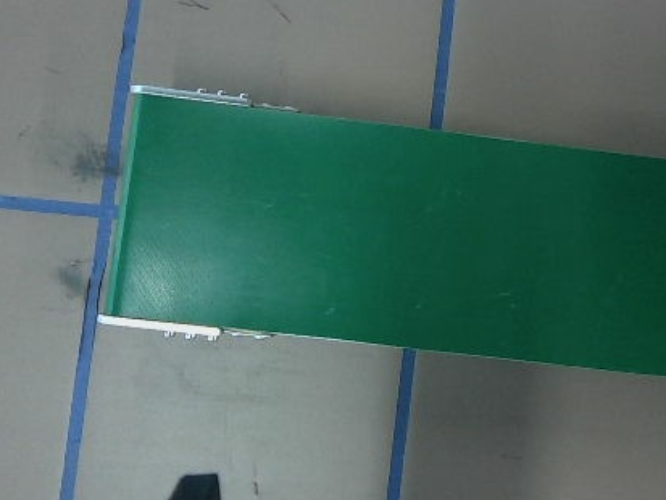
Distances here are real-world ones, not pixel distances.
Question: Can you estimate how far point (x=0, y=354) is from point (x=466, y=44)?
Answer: ~426 mm

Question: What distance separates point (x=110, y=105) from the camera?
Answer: ~581 mm

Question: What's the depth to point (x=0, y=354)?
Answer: ~581 mm

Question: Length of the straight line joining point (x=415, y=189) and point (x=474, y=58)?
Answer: ~141 mm

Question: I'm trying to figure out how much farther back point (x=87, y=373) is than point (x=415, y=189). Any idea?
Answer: ~77 mm

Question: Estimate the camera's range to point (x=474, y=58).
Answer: ~573 mm

